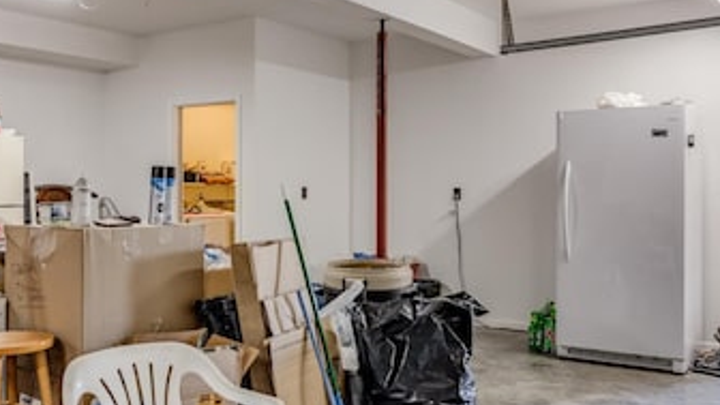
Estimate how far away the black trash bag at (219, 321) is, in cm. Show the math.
Opposite edges: (195, 316), (239, 316)
Physical span ≈ 18.1 cm
Span in pixels = 239 − 195 = 44 px
Focal length ≈ 720 px
Distance = focal length × physical span ÷ span in pixels = 720 × 18.1 ÷ 44 = 296.2 cm
